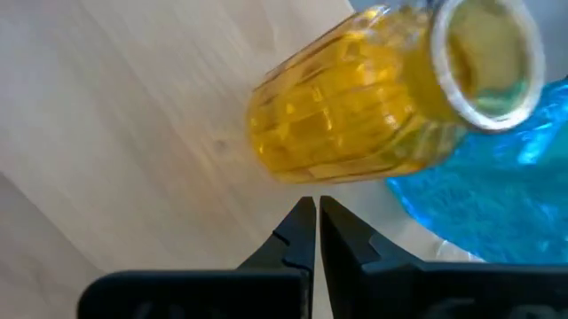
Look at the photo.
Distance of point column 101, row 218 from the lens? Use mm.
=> 130
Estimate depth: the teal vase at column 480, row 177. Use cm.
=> 12.6
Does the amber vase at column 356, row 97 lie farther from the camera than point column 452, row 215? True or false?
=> False.
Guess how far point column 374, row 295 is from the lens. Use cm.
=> 5.2
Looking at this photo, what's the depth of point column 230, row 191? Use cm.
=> 15.2
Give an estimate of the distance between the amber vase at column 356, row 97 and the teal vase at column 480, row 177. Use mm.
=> 83
